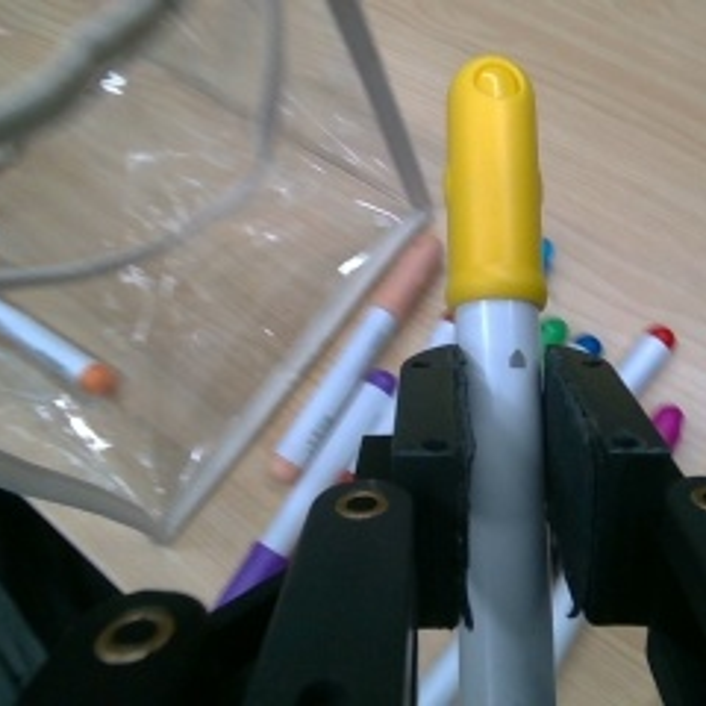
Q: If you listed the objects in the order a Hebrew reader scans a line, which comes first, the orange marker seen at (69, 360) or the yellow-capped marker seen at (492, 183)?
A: the yellow-capped marker
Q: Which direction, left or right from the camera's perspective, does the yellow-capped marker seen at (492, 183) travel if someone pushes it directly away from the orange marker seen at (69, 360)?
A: right
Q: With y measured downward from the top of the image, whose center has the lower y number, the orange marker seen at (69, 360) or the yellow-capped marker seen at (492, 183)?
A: the yellow-capped marker
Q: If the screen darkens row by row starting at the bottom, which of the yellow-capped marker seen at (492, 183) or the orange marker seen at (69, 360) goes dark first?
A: the orange marker
